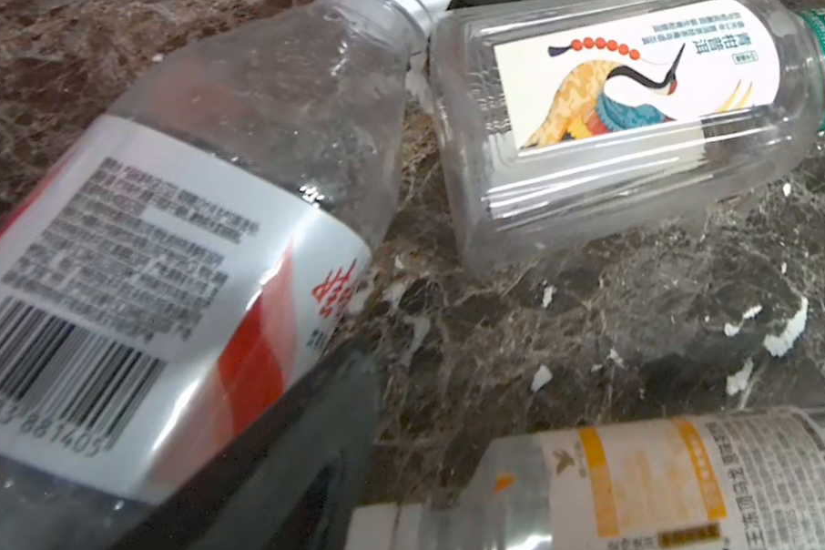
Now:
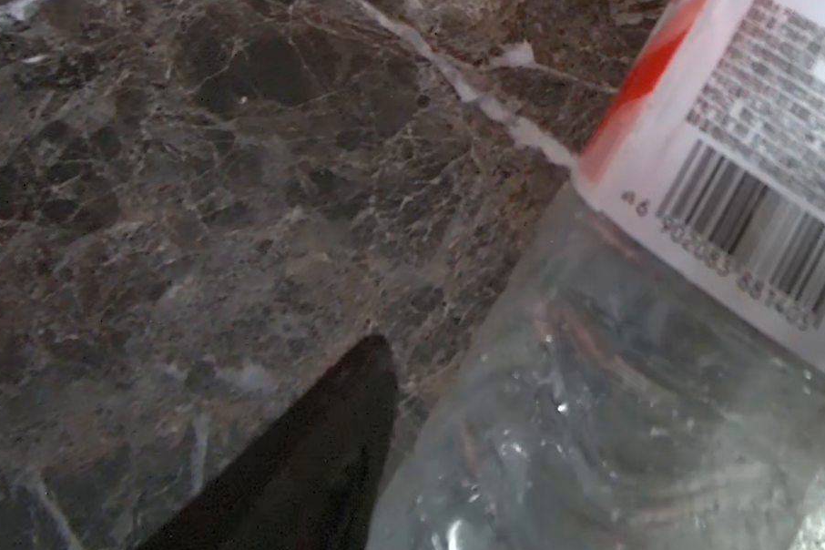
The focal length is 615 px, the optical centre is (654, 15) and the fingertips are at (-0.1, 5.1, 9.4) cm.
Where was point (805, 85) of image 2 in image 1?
[131, 228]
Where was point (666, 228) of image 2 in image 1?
out of view
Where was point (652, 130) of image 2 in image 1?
out of view
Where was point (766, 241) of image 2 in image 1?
[62, 378]
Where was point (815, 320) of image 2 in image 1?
[108, 442]
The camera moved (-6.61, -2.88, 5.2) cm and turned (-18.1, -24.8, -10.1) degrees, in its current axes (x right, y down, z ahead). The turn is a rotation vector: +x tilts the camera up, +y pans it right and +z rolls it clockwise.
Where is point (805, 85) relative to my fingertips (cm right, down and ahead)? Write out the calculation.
In image 1: (131, 228)
Lens distortion: small
Corrected for the turn = (131, 228) rotated by (18.1, 24.8, 10.1) degrees = (485, -50)
Disparity in x = 485 - 805 = -320 px
Pixels from centre = 485 - 654 = -169 px
Depth = (focal length * move right - pixels from centre * move ahead) / disparity = (615 * (-6.61) - (-169) * 5.2) / (-320) = (-4065.15 - (-878.8)) / (-320) = -3186.35 / (-320) = 10.0 cm
Right of the camera = (x - centre x) * depth / focal length = (805 - 654) * 10.0 / 615 = 2.5 cm
Down from the camera = (y - centre y) * depth / focal length = (85 - 15) * 10.0 / 615 = 1.1 cm
From the fingertips = (right, down, depth) - fingertips = (2.5, 1.1, 10.0) - (-0.1, 5.1, 9.4) = (2.6, -4.0, 0.6) cm
Would the fingertips close on that exact spot? no
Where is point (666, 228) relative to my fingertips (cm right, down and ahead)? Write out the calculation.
In image 1: out of view, so can't triangulate
Estimated depth ≈ 9.4 cm
Right of the camera ≈ 0.2 cm
Down from the camera ≈ 3.0 cm
From the fingertips = (right, down, depth) - fingertips = (0.2, 3.0, 9.4) - (-0.1, 5.1, 9.4) = (0.3, -2.1, 0.0) cm
Would the fingertips close on that exact spot? no
